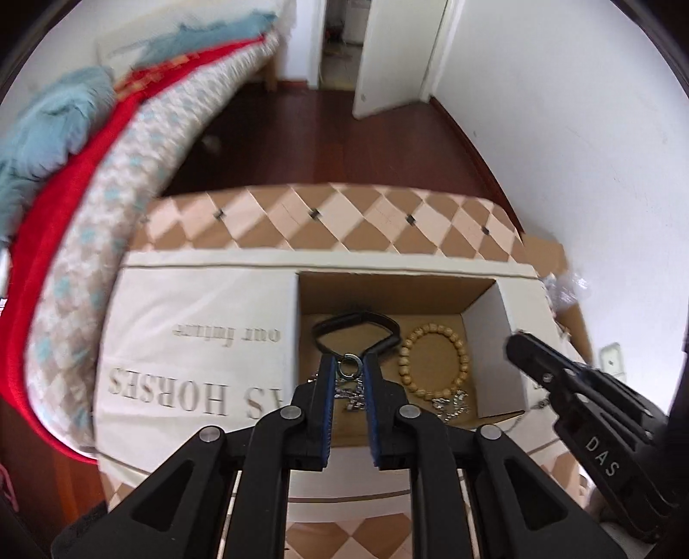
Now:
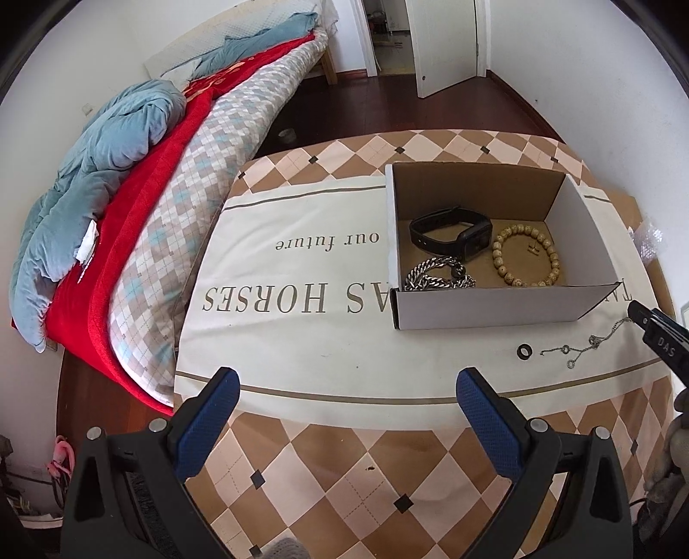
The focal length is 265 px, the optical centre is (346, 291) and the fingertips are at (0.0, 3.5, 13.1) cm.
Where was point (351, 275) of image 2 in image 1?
[250, 378]
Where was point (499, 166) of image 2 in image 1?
[417, 276]
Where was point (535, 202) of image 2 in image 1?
[453, 301]
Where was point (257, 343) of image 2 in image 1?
[165, 438]
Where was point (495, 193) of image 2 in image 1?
[409, 297]
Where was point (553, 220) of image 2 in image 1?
[470, 317]
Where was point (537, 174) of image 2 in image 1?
[461, 282]
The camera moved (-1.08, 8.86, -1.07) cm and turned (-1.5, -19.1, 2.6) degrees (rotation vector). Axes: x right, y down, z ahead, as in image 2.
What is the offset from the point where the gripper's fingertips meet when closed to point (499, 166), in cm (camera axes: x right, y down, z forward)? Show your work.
Same point in image 1: (417, 276)
Lens distortion: too large to triangulate
Depth by eye ≈ 18.3 cm
Right of the camera ≈ 13.3 cm
Down from the camera ≈ -10.9 cm
From the fingertips = (right, down, depth) − fingertips = (13.3, -10.9, 18.3) − (0.0, 3.5, 13.1) = (13.3, -14.4, 5.2) cm
Between the fingers? no
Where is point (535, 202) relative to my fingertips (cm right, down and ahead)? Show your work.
Same point in image 1: (453, 301)
Lens distortion: too large to triangulate
Depth by eye ≈ 20.6 cm
Right of the camera ≈ 19.0 cm
Down from the camera ≈ -9.0 cm
From the fingertips = (right, down, depth) − fingertips = (19.0, -9.0, 20.6) − (0.0, 3.5, 13.1) = (19.0, -12.5, 7.5) cm
Between the fingers? no
